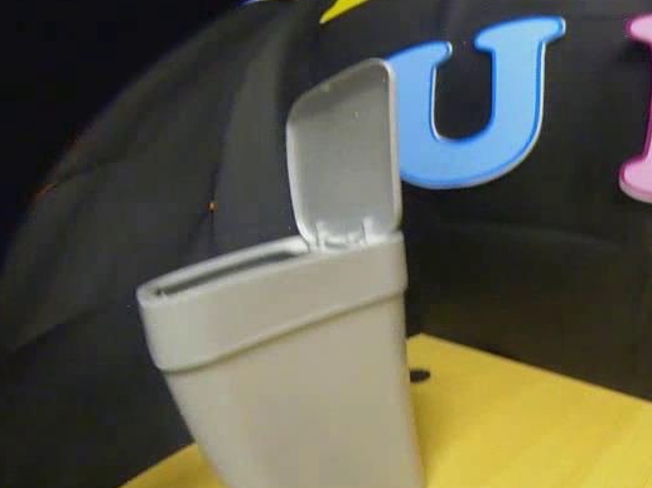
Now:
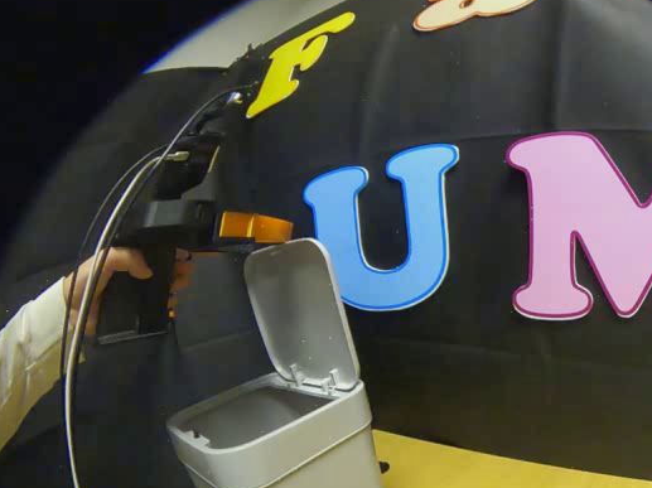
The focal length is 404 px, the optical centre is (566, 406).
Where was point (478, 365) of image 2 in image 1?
[562, 257]
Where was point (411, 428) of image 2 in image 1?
[462, 333]
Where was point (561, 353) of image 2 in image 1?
out of view
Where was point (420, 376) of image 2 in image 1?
[483, 270]
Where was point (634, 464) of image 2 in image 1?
out of view
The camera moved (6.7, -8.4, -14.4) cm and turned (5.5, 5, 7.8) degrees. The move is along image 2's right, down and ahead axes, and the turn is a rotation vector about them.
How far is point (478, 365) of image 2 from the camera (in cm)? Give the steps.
Match in image 1: (562, 257)
Lens distortion: too large to triangulate
Estimated depth: about 62.6 cm
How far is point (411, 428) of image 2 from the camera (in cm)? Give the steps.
Match in image 1: (462, 333)
Lens distortion: too large to triangulate
Estimated depth: about 74.9 cm
